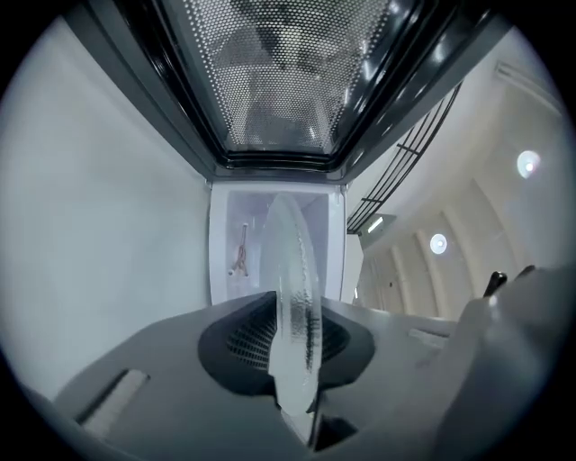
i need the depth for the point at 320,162 roughly 17.1cm
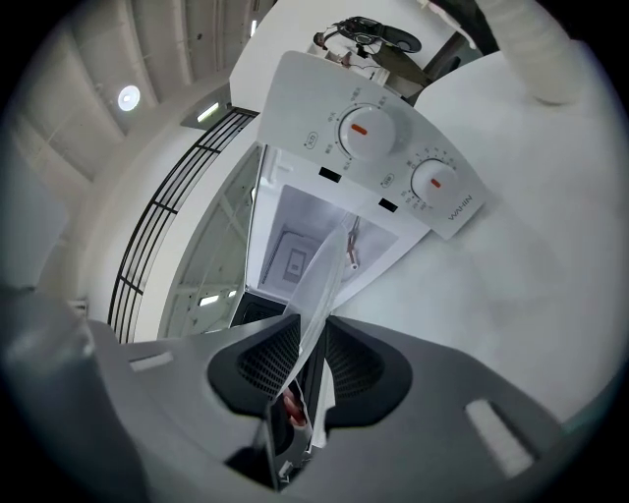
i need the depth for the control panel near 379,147 roughly 8.7cm
